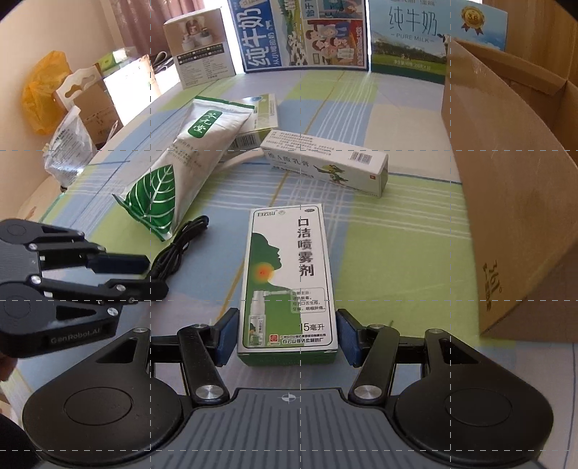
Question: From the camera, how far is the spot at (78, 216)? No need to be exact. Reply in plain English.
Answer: From where the picture was taken, the spot at (78, 216) is about 30 cm away.

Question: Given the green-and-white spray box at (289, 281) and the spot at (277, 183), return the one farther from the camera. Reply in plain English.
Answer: As for the green-and-white spray box at (289, 281) and the spot at (277, 183), the farther away is the spot at (277, 183).

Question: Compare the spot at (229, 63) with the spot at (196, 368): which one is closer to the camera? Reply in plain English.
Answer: Of the spot at (196, 368) and the spot at (229, 63), the one nearer the lens is the spot at (196, 368).

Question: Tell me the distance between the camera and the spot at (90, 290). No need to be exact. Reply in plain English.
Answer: From the viewpoint of this photo, the spot at (90, 290) is 13 cm away.

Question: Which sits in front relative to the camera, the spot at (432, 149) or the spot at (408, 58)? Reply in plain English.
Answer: Out of the spot at (432, 149) and the spot at (408, 58), closest to the camera is the spot at (432, 149).

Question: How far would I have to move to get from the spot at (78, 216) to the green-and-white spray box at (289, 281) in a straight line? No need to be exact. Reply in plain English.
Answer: The actual distance between the spot at (78, 216) and the green-and-white spray box at (289, 281) is close to 35 cm.

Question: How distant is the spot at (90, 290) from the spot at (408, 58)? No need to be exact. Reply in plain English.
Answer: distance from the spot at (408, 58) to the spot at (90, 290) is roughly 59 cm

